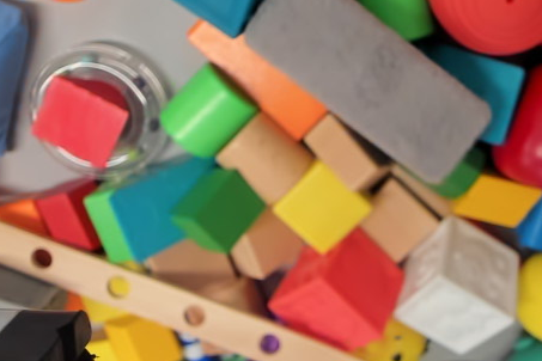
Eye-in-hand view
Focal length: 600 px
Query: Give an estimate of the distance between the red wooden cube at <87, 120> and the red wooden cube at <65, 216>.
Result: 2.6 inches
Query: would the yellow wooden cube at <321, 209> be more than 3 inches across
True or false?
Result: false
